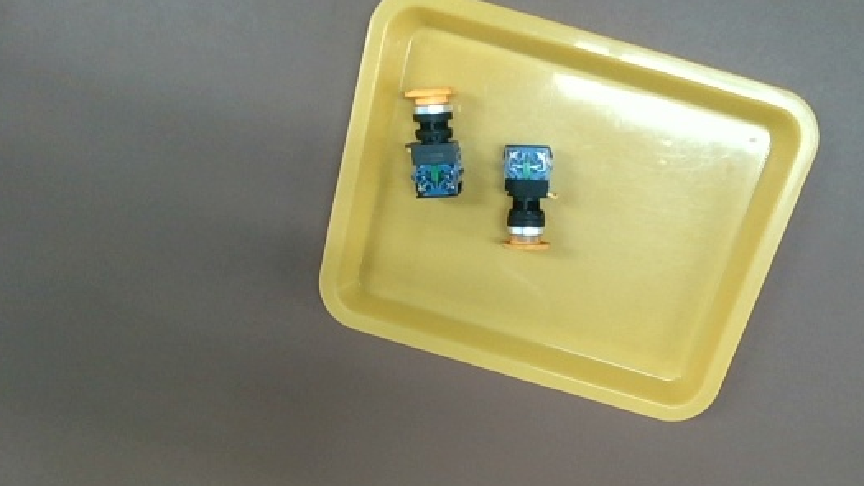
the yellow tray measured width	32.9 cm.
